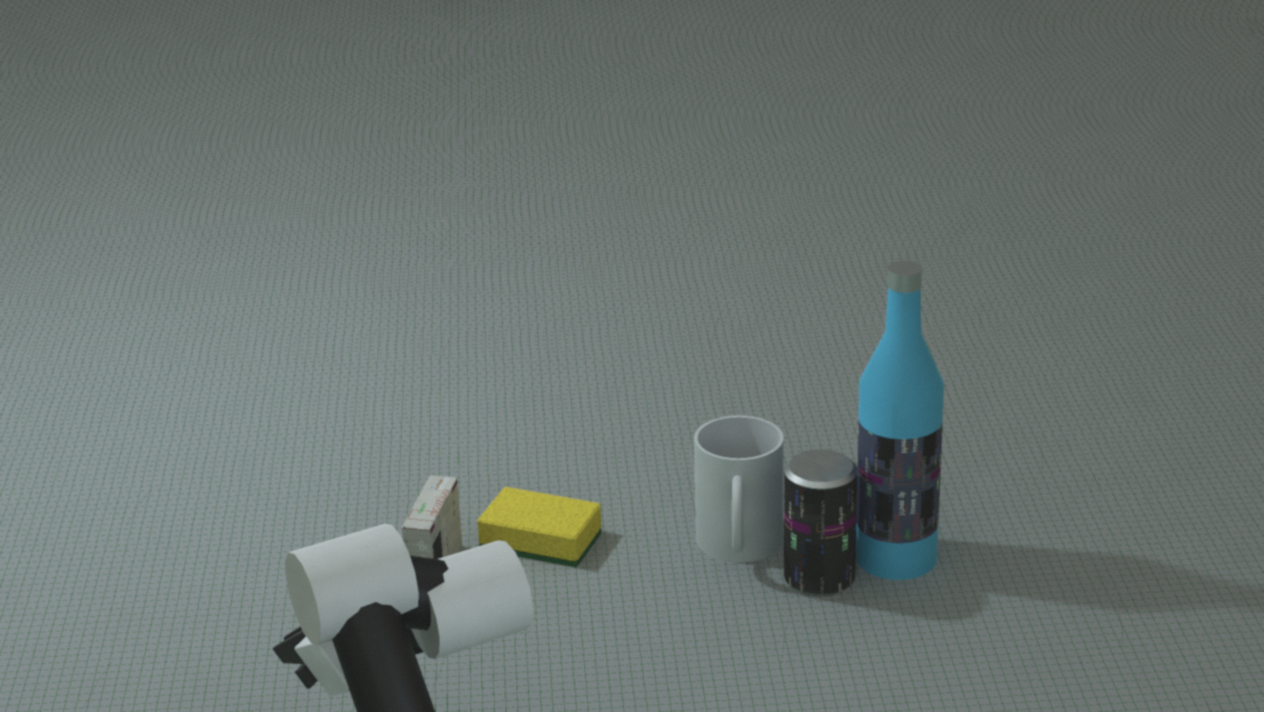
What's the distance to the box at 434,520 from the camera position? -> 203 cm.
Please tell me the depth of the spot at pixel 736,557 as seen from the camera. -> 209 cm.
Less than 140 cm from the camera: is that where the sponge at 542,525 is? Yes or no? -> No.
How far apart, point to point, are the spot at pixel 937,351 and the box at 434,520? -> 69 cm.
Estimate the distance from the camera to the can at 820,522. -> 199 cm.
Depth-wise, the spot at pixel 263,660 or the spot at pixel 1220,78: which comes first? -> The spot at pixel 263,660.
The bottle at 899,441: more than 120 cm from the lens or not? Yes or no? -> Yes.
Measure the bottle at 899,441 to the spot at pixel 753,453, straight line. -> 18 cm.
